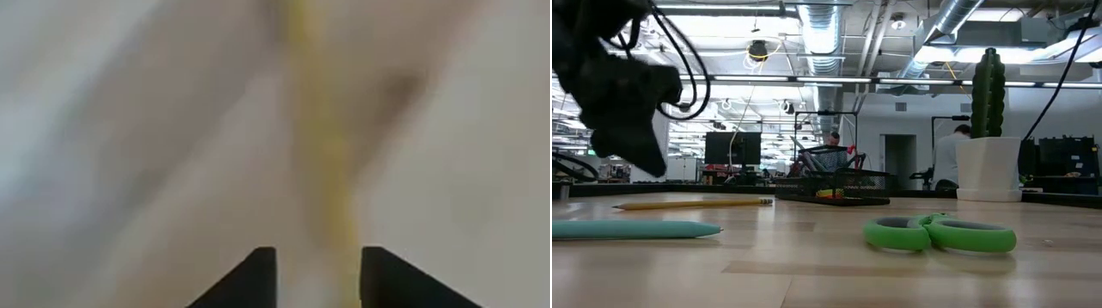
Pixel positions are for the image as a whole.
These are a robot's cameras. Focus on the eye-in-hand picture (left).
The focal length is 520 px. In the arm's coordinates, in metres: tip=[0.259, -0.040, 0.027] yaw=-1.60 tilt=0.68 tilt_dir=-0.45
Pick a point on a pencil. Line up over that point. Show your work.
Pencil: at (311, 99)
Going straight down, the gripper lands at: (269, 285)
Gap right in the picture ≈ 0.013 m
Gap up in the picture ≈ 0.056 m
Picture right, in the arm's axes = (cos(yaw), sin(yaw)) = (cos(-1.60), sin(-1.60)) = (-0.029, -1.000)
Picture up, in the arm's axes = (-sin(yaw), cos(yaw)) = (1.000, -0.029)
Move = gap right × picture right + gap up × picture up = 0.013 × (-0.029, -1.000) + 0.056 × (1.000, -0.029) = (0.056, -0.015) m
Goal = tip + move = (0.259, -0.040) + (0.056, -0.015) = (0.315, -0.055) m
Distance to move = √(0.056² + (-0.015)²) = 0.058 m
Lined up to begin with (within 0.02 m)? 0.058 ≥ 0.02, so no
